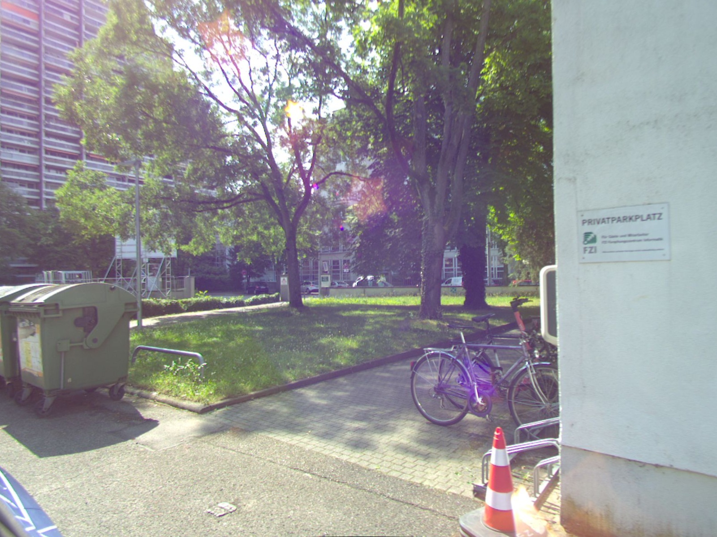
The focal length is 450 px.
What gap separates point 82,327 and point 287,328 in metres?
7.76

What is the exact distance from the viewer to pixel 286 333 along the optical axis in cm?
1101

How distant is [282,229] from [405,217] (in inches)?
231

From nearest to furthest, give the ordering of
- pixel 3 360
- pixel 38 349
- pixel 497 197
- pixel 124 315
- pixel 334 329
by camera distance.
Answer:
pixel 124 315
pixel 38 349
pixel 3 360
pixel 334 329
pixel 497 197

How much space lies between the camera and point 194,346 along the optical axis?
9.42m

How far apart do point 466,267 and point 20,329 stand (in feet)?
30.5

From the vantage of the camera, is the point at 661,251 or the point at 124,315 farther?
the point at 661,251

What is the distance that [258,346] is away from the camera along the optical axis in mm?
9061

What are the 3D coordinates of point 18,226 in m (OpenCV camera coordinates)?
(-32.08, -3.83, 42.70)

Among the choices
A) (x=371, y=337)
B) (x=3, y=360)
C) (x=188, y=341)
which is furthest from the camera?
(x=188, y=341)

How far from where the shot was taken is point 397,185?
20.6 metres

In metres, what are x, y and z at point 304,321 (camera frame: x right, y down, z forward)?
(-1.64, 1.60, 13.83)

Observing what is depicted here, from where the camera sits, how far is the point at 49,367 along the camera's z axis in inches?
208

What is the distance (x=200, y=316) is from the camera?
18.9m

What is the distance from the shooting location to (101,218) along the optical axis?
46.0ft

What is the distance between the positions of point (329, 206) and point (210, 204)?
7458 mm

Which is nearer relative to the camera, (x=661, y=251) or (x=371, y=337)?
(x=371, y=337)

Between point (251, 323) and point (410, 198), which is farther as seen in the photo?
point (410, 198)

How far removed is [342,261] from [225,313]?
4505cm

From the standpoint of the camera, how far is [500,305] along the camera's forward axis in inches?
698

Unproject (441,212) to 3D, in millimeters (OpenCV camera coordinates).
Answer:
(3432, -2260, 18387)

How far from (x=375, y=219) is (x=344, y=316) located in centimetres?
635

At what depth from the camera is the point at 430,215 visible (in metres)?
19.3
